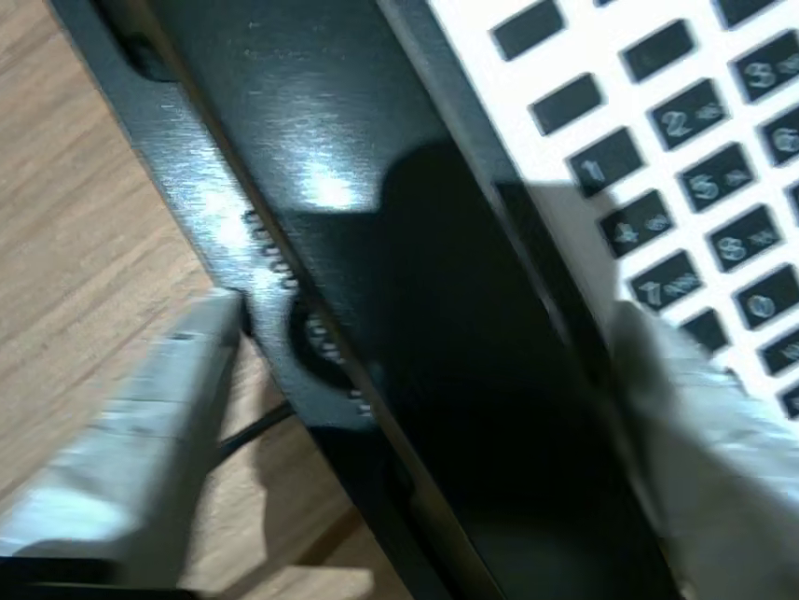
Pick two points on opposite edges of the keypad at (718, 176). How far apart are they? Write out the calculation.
Physical span ≈ 1.3 cm
Edges: (687, 194), (745, 161)
Apparent span = √((745 - 687)² + (194 - 161)²) = 67 px
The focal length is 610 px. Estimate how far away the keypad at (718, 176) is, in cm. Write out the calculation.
Depth = focal length · physical span / apparent span = 610 · 1.3 / 67 = 11.8 cm
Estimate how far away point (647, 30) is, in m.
0.118
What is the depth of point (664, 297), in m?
0.130
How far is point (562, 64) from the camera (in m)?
0.120
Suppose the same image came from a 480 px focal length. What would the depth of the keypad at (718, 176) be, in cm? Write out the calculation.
Depth = focal length · physical span / apparent span = 480 · 1.3 / 67 = 9.3 cm
